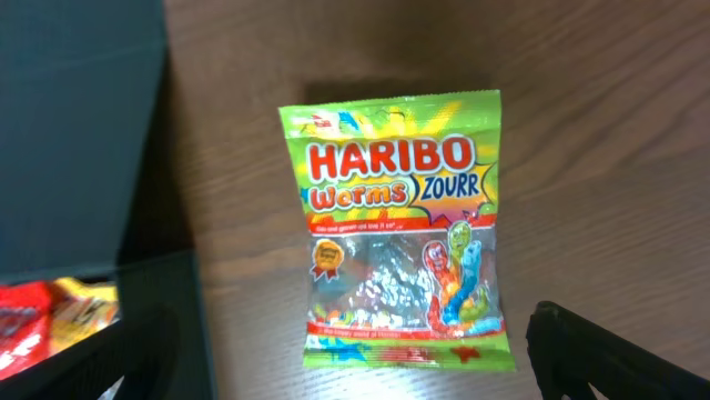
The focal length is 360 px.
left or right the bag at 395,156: Right.
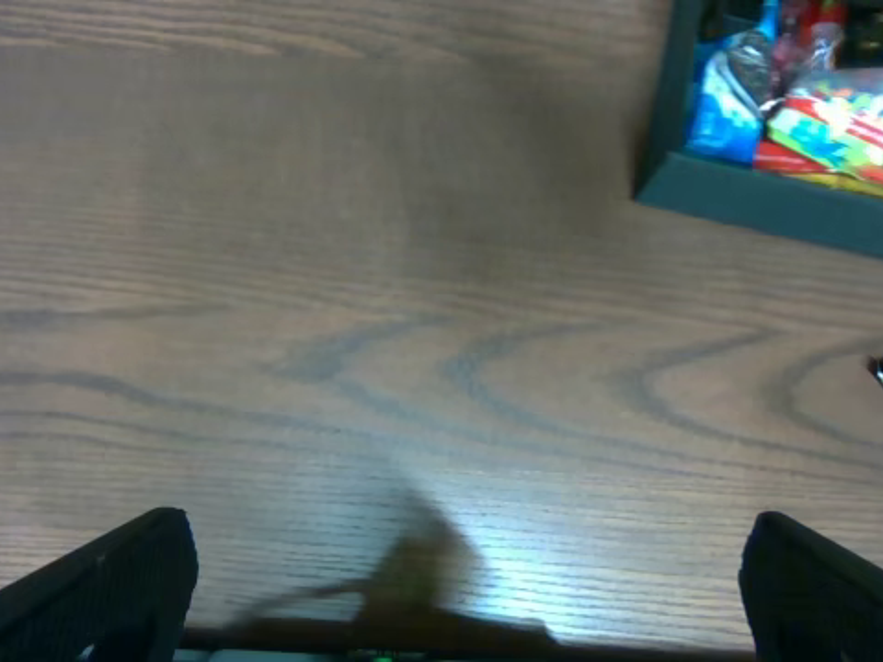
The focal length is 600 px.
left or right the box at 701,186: Right.
